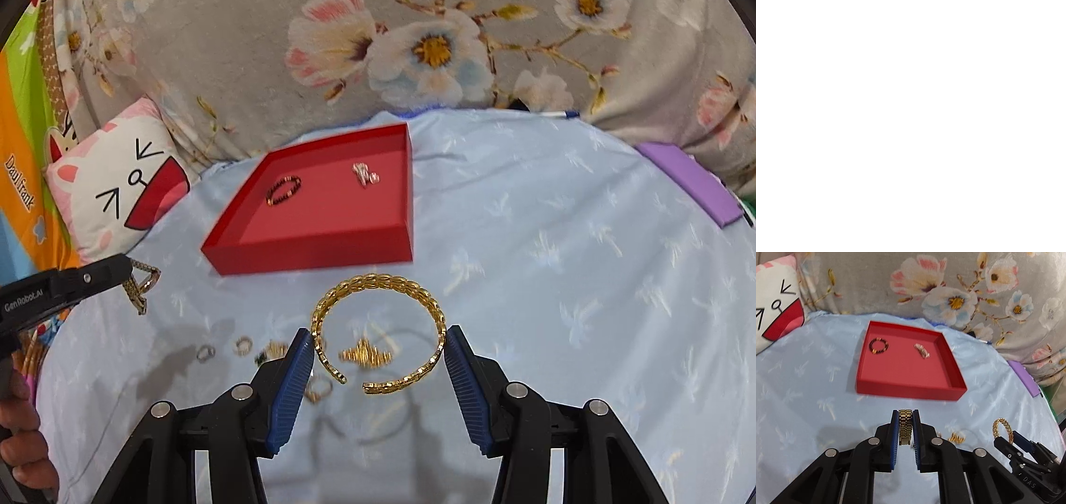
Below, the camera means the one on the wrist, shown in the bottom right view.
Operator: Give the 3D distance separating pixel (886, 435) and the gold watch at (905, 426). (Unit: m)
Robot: 0.035 meters
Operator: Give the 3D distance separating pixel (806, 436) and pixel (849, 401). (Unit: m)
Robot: 0.113 meters
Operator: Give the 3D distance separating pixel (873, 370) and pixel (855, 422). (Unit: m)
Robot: 0.143 meters
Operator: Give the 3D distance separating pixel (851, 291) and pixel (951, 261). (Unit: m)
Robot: 0.372 meters
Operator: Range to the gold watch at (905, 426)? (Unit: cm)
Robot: 11.4 centimeters
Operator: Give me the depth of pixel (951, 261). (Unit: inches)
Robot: 13.4 inches
